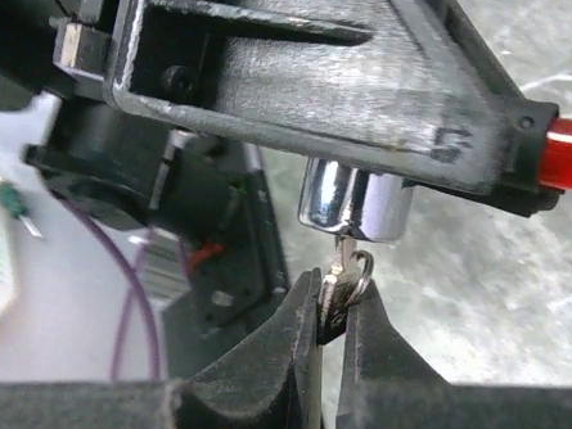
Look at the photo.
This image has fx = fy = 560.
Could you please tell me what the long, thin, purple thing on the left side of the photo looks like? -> It looks like a purple cable or cord.
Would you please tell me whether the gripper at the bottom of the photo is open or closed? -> The gripper is closed, with its dark fingertips pinched together on a small metal piece.
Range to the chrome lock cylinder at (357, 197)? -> 11.4 cm
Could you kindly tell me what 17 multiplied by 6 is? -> 17 multiplied by 6 is 102.
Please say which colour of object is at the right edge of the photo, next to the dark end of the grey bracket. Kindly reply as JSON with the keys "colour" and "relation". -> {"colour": "red", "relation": "next to the dark end of the grey bracket"}
